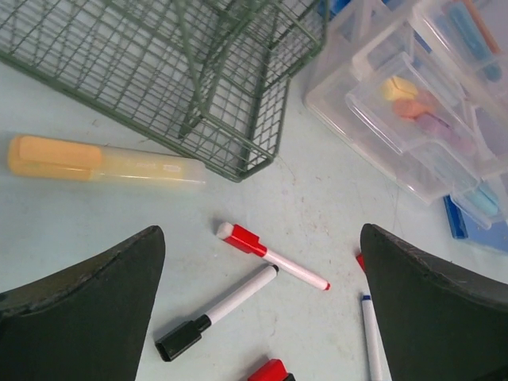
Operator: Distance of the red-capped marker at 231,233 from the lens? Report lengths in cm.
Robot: 24.7 centimetres from the camera.
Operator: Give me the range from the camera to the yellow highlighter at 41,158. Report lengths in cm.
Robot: Depth: 18.5 centimetres.
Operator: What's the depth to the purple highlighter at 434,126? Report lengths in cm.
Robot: The purple highlighter at 434,126 sits about 32.4 centimetres away.
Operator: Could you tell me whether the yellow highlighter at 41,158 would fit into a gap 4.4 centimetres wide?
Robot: yes
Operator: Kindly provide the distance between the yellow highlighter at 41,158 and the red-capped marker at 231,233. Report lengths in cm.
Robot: About 12.6 centimetres.
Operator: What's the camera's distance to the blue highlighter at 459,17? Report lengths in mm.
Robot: The depth is 305 millimetres.
